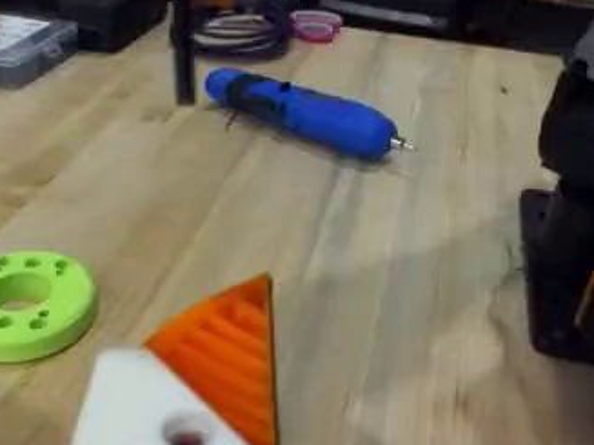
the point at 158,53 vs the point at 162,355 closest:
The point at 162,355
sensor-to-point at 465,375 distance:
397mm
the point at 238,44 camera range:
796mm
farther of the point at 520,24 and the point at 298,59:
The point at 520,24
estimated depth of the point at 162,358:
158mm
